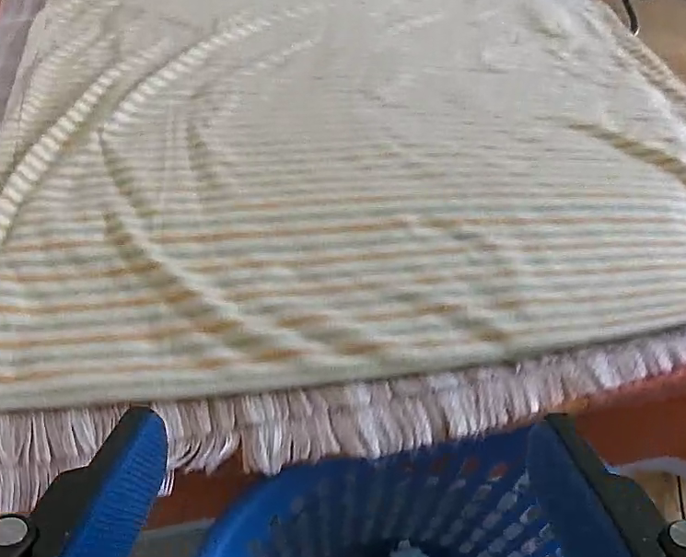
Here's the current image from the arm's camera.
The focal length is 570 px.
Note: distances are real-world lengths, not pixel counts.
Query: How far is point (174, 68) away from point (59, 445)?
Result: Roughly 10.4 inches in a straight line.
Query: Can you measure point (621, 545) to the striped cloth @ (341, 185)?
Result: About 9.8 inches apart.
